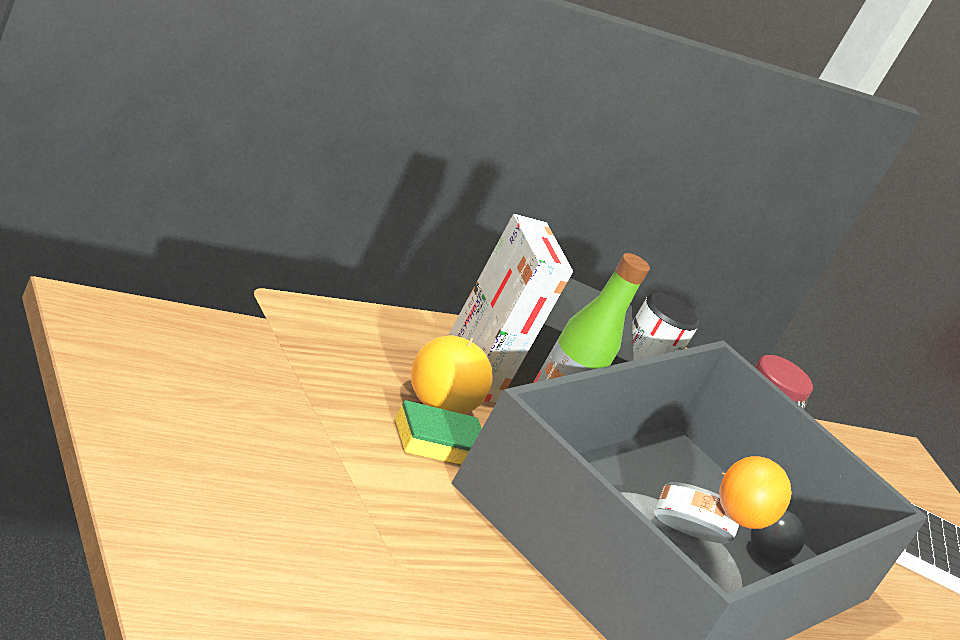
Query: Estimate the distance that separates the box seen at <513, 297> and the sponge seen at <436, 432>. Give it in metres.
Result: Just about 0.18 m.
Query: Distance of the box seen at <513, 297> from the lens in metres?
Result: About 1.92 m from the camera.
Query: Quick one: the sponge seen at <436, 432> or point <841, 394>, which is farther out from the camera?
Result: Point <841, 394>, I'd say.
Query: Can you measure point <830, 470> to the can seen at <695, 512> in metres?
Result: Estimated: 0.23 m.
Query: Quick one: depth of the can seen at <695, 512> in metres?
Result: That's 1.84 m.
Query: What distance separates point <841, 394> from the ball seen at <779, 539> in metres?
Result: I get 2.04 m.
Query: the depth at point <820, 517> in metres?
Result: Point <820, 517> sits about 2.02 m away.
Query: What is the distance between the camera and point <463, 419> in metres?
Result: Its depth is about 1.88 m.
